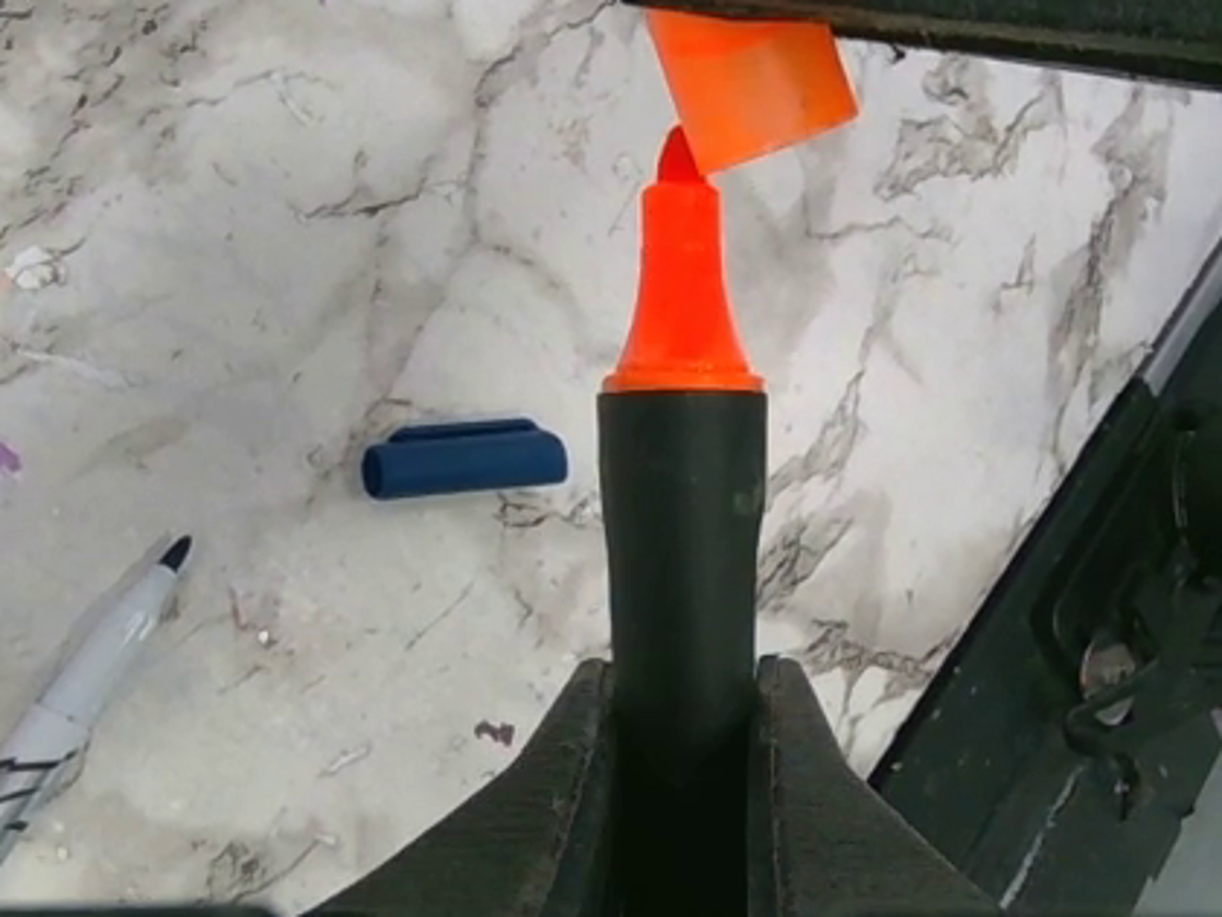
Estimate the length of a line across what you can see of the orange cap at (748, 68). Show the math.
Actual size ≈ 1.5 cm
Edges: (673, 94), (833, 40)
Size in the image = √((833 − 673)² + (94 − 40)²) = 169 px
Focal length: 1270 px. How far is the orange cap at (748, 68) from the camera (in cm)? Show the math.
Depth = focal length × actual size / size in the image = 1270 × 1.5 / 169 = 11.3 cm
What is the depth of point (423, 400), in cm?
25.7
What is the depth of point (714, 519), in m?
0.12
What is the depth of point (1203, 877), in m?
0.45
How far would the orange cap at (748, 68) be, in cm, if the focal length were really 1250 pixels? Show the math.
Depth = focal length × actual size / size in the image = 1250 × 1.5 / 169 = 11.1 cm
